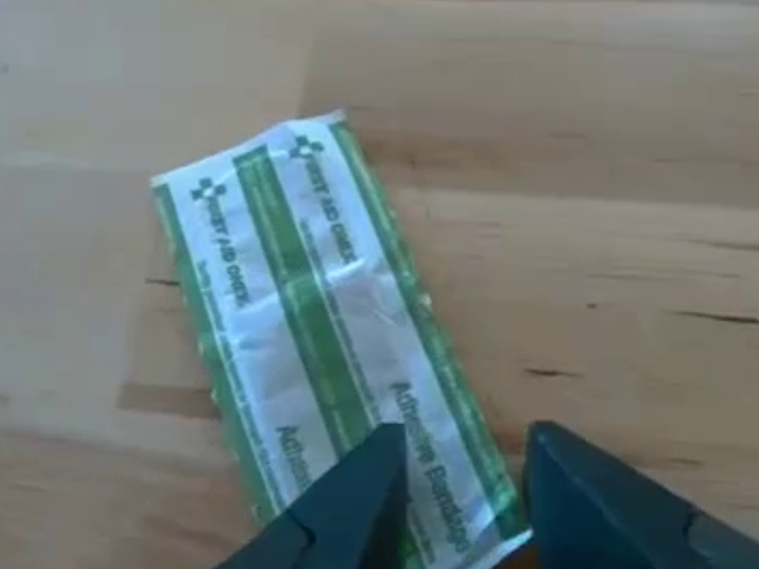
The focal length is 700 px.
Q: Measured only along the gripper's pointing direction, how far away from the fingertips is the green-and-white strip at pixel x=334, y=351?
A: 0.012 metres
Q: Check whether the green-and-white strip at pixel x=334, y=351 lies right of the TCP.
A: no
